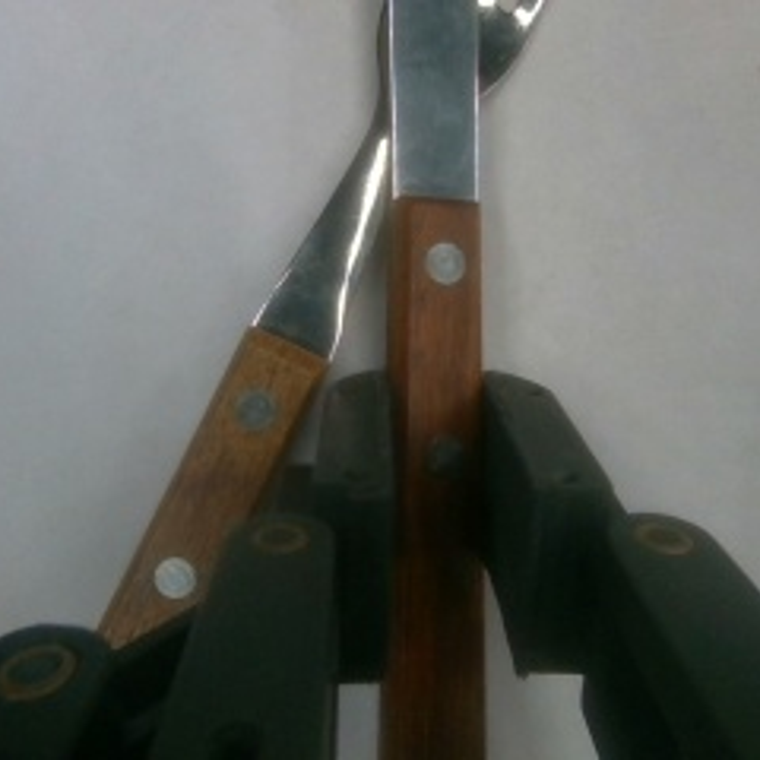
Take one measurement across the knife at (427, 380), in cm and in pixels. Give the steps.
Real size ≈ 1.1 cm
Edge pixels: (391, 380), (479, 380)
Size in the image = 479 − 391 = 88 px
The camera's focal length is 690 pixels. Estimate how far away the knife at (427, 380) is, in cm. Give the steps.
Distance from the camera = focal length × real size / size in the image = 690 × 1.1 / 88 = 8.6 cm
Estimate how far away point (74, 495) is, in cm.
11.2
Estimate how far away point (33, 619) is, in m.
0.112
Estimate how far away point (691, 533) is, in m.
0.067
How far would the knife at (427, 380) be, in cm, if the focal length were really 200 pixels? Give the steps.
Distance from the camera = focal length × real size / size in the image = 200 × 1.1 / 88 = 2.5 cm
